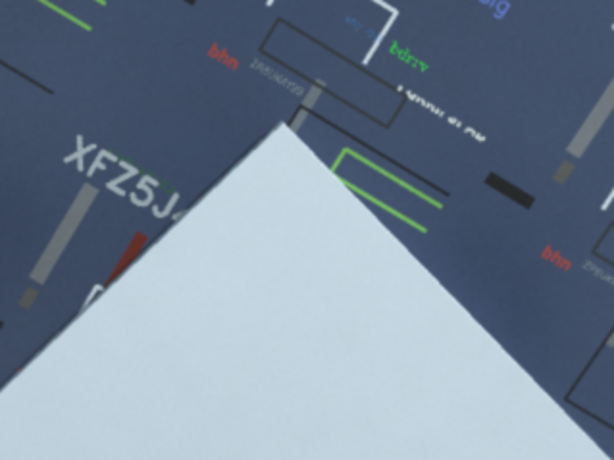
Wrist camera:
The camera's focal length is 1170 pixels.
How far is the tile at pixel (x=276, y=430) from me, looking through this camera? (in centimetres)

About 16.6cm.

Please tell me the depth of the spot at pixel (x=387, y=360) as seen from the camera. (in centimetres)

Its depth is about 16.5cm.

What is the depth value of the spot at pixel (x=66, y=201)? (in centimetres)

I'd estimate 16.0cm.

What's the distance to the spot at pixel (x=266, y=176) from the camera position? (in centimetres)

Roughly 15.8cm from the viewpoint.

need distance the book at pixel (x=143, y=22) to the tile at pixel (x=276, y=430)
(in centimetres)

Around 6.0cm.

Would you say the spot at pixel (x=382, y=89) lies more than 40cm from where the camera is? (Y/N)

N

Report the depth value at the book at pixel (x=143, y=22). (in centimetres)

About 15.5cm from the camera.

